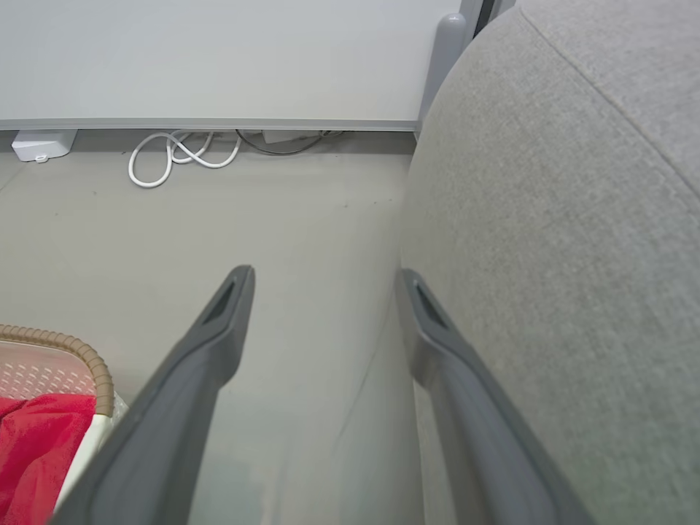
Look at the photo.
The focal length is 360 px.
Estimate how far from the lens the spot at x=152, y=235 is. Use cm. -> About 52.1 cm.
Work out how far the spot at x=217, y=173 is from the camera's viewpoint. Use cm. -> Roughly 62.3 cm.
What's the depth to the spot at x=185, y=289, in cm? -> The camera is 46.8 cm from the spot at x=185, y=289.
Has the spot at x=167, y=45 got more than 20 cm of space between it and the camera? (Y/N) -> Y
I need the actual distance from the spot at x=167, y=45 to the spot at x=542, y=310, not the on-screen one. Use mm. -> About 598 mm.
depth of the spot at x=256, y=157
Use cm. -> Close to 65.6 cm.
